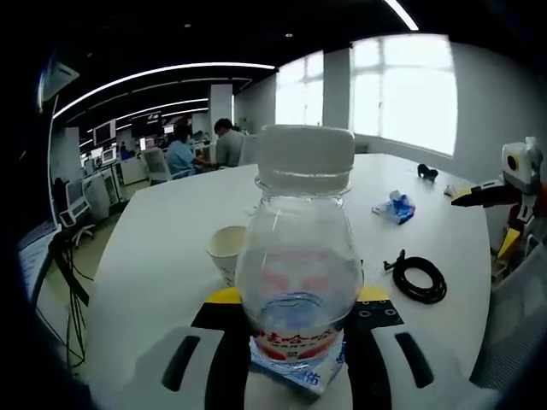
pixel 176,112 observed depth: 4.39 meters
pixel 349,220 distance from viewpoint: 0.44 meters
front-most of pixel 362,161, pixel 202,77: pixel 362,161
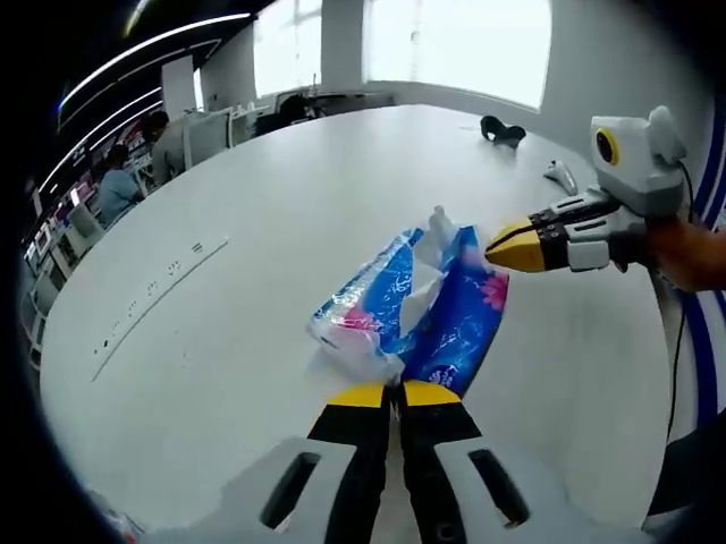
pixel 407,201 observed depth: 0.31 meters
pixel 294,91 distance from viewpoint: 1.88 meters
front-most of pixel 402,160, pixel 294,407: pixel 294,407
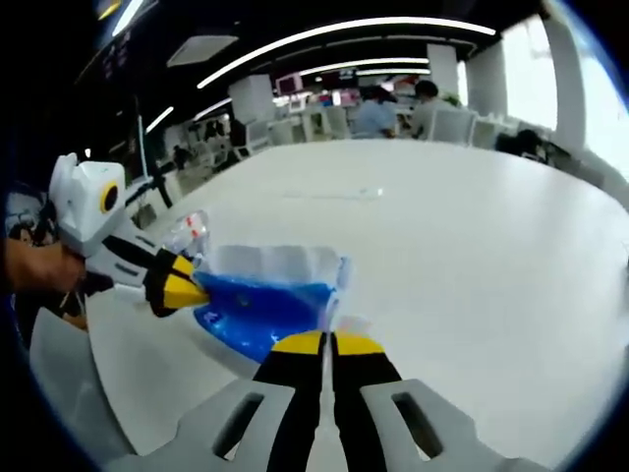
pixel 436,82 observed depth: 3.46 meters
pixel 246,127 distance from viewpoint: 2.77 meters
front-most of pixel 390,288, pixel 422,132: pixel 390,288
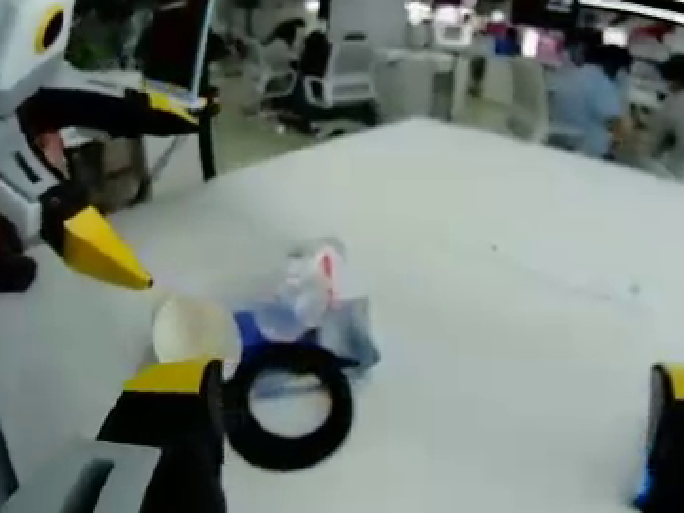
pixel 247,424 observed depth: 0.29 meters
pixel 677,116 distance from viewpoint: 1.29 meters
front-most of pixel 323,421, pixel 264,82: pixel 323,421
